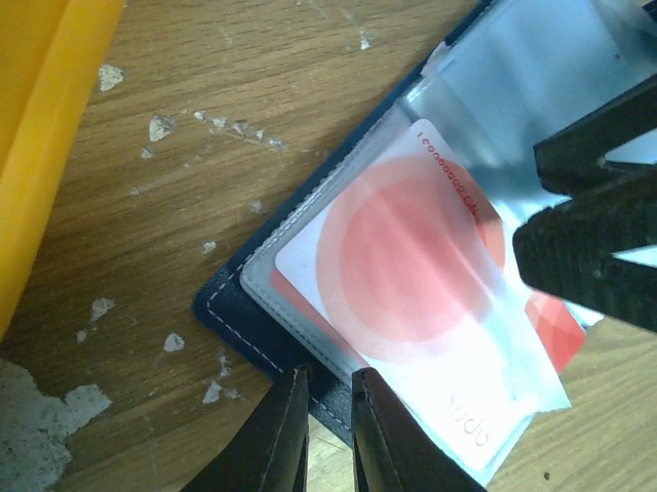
Q1. how far from the orange bin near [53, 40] are the gripper tips right now
A1. Approximately 3.3 in.

